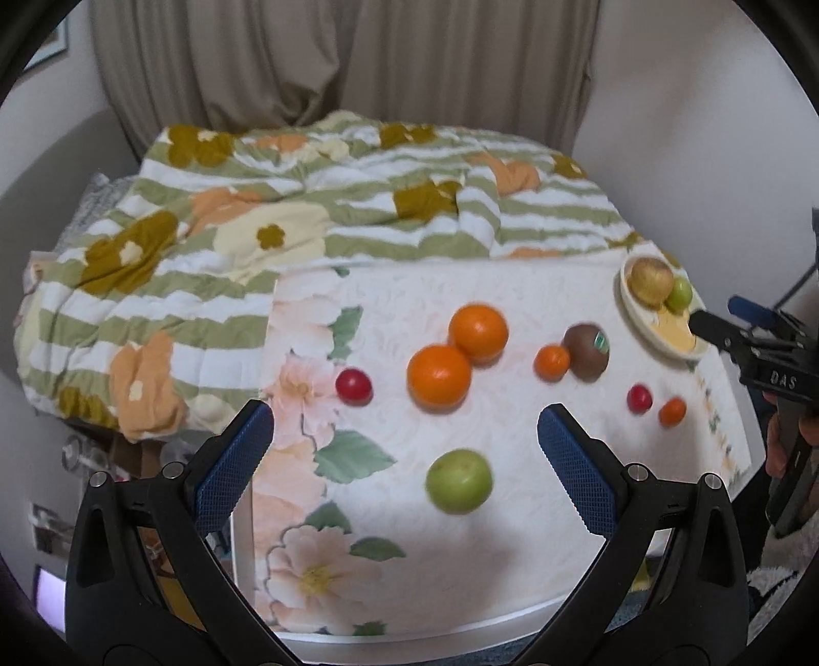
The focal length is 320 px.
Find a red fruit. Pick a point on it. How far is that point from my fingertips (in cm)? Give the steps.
Where the fingertips would meet: at (407, 395), depth ≈ 13.1 cm
Red fruit: at (353, 386), depth ≈ 26.8 cm
Forward = object depth - fingertip depth = 26.8 - 13.1 = 13.7 cm
Right of the fingertips ≈ -4.7 cm
Down from the fingertips ≈ 2.8 cm
Straight-line distance = √(forward² + right² + down²) = √(13.7² + (-4.7)² + 2.8²) = 14.8 cm
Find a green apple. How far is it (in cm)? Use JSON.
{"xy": [459, 480], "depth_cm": 20.4}
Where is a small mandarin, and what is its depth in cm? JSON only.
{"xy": [552, 361], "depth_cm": 28.8}
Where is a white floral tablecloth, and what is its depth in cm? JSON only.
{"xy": [512, 538], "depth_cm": 20.8}
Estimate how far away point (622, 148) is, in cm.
91.3
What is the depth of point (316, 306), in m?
0.34
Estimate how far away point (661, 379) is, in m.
0.31
